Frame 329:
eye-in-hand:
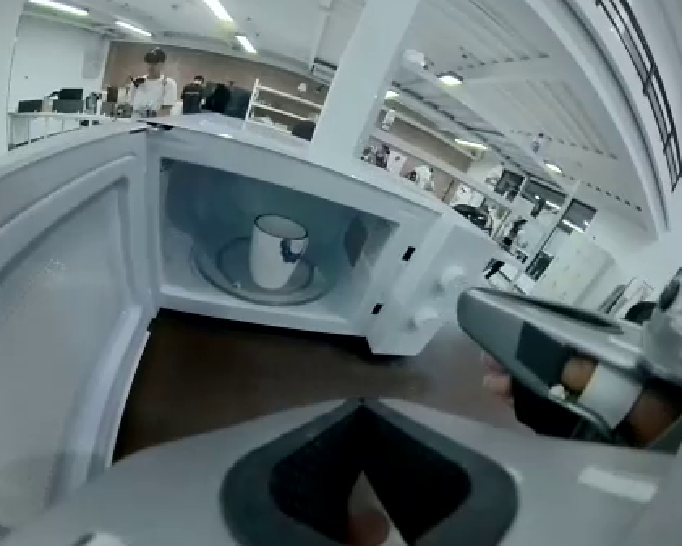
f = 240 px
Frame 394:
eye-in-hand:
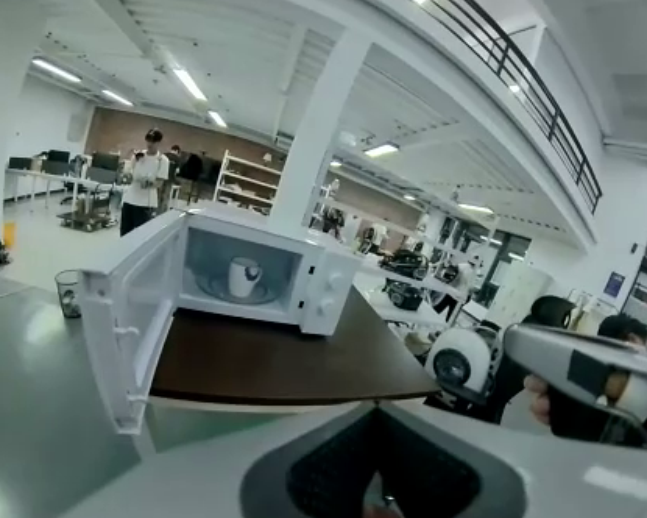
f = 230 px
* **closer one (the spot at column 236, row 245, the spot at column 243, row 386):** spot at column 243, row 386
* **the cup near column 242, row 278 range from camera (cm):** 59.4
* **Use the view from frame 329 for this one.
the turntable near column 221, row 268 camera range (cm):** 35.7
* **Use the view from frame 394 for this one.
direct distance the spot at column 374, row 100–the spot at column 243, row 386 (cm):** 314.5
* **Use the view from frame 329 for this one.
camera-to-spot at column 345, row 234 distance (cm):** 47.5
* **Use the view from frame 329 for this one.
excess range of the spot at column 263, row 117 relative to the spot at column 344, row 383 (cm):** 412.1
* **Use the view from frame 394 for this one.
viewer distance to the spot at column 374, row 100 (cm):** 257.9
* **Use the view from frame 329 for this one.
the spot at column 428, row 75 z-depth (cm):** 105.3
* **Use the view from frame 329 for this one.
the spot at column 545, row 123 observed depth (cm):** 242.4
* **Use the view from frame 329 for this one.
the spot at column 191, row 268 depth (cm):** 33.1
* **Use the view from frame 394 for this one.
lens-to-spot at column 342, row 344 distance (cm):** 62.7
